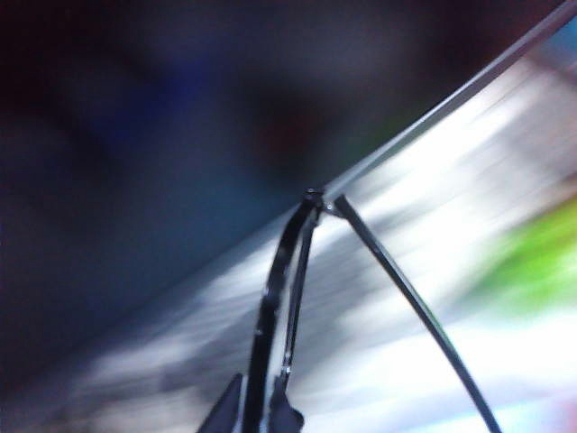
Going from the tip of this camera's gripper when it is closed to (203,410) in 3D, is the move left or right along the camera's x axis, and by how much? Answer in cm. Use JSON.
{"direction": "left", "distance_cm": 6.0}

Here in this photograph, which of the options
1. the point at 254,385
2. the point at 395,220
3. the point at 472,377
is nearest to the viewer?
the point at 254,385

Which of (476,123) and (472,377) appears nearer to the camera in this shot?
(472,377)

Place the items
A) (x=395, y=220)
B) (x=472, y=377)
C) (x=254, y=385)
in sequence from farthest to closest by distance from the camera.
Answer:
1. (x=395, y=220)
2. (x=472, y=377)
3. (x=254, y=385)

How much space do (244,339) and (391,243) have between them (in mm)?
147

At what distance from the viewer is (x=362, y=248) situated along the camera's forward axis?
0.353 metres

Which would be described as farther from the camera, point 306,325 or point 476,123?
point 476,123

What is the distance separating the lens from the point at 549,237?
1.063 ft

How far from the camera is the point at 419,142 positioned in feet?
1.291

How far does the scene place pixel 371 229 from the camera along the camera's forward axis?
0.361 metres

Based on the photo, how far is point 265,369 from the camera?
8.6cm

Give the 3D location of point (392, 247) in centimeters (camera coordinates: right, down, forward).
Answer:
(8.2, 2.6, 35.0)

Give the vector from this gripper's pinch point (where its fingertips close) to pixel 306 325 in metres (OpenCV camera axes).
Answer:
(0.017, 0.048, 0.232)

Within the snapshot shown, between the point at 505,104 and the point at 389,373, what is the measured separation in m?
0.273

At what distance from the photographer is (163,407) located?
1.030 feet

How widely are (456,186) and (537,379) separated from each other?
0.542ft

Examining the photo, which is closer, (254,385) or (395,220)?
(254,385)

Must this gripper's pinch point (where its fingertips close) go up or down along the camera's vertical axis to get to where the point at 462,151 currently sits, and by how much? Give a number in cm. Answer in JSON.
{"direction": "up", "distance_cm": 10.0}

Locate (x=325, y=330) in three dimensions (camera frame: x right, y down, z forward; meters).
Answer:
(0.023, 0.089, 0.323)

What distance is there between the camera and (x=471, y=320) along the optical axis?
343mm

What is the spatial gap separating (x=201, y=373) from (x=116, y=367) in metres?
0.075

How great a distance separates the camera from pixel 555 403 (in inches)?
11.64

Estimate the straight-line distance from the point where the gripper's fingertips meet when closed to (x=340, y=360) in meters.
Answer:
0.233

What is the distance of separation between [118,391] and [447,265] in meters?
0.283

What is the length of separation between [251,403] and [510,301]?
31.4 cm

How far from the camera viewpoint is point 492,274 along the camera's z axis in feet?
1.083

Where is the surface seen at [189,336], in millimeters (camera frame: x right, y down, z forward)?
(-88, 98, 338)
